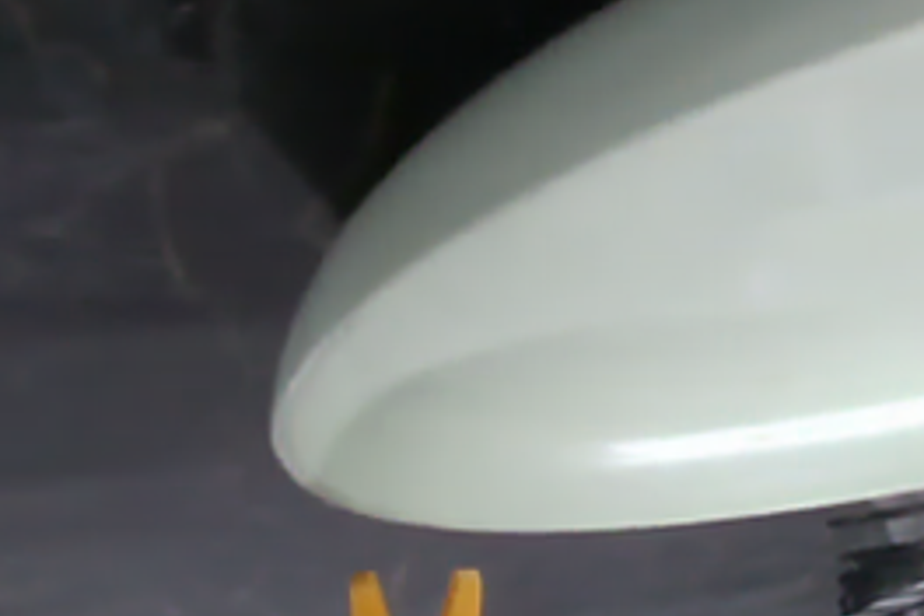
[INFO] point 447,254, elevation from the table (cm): 3.2
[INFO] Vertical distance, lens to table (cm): 8.9
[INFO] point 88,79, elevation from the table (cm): 0.0
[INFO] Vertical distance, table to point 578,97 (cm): 2.4
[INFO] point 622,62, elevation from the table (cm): 2.2
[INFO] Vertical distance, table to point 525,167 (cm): 2.9
